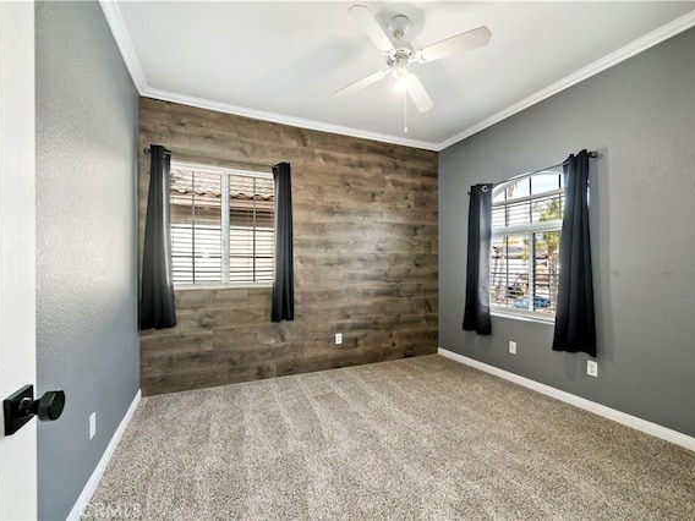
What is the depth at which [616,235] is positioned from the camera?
8.22ft

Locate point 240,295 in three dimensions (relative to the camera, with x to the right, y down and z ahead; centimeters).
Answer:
(-110, 36, 329)

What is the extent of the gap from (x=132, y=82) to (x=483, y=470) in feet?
12.6

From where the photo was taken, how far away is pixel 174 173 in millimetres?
3100

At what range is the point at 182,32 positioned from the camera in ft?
7.34

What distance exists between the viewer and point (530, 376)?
10.3 ft

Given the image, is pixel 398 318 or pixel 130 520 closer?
pixel 130 520

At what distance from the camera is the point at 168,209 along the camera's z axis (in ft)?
9.62

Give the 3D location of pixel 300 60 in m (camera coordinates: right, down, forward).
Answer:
(-0.37, -1.58, 2.54)

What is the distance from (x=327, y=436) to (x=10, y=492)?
1.92 m

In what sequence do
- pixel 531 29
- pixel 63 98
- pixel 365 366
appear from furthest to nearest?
pixel 365 366
pixel 531 29
pixel 63 98

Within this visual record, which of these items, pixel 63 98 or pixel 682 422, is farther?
pixel 682 422

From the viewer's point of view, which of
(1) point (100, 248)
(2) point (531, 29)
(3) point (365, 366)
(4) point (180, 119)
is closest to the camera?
(1) point (100, 248)

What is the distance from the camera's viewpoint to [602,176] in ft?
8.50

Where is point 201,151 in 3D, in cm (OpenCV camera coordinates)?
(-143, -107, 314)

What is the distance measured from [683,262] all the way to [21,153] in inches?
130

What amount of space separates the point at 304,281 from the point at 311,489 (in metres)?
2.10

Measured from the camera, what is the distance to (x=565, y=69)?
2657mm

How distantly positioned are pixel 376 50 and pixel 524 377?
3.25 m

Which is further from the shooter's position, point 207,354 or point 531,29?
point 207,354

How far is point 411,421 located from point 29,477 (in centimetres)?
229

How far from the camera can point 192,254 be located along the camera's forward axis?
10.3 feet

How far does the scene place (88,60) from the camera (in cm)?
170
